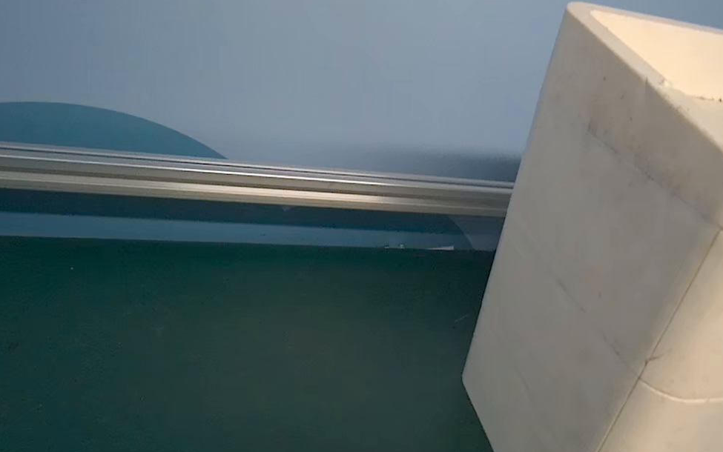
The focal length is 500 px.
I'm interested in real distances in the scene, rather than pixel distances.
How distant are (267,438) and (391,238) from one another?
0.986 ft

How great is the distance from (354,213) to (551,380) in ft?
1.108

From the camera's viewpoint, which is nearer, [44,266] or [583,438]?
[583,438]

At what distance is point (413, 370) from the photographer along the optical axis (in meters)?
0.413

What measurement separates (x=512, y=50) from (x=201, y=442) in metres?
0.460

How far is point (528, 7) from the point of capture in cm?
52.9

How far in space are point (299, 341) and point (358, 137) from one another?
23.5 cm

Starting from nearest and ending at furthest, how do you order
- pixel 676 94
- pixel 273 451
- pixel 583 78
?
pixel 676 94 → pixel 583 78 → pixel 273 451

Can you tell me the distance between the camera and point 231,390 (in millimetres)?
381

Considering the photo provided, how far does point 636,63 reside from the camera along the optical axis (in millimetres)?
237

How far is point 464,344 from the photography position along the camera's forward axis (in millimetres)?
449

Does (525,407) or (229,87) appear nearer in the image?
(525,407)

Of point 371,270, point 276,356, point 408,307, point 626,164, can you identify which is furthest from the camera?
point 371,270

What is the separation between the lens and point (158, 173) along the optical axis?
0.512 meters

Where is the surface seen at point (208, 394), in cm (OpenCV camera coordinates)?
(-11.2, 12.0, 37.7)

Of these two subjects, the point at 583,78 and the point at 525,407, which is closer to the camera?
the point at 583,78

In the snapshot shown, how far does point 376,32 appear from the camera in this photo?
52.7cm

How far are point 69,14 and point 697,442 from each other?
560 millimetres

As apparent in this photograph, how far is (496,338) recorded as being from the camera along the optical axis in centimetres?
35.4

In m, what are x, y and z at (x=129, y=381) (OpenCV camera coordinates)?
(-0.170, 0.111, 0.384)

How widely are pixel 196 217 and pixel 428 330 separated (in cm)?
27.1

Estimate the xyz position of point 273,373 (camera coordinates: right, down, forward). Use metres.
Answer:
(-0.069, 0.113, 0.399)

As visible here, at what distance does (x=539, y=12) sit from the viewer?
1.739 feet
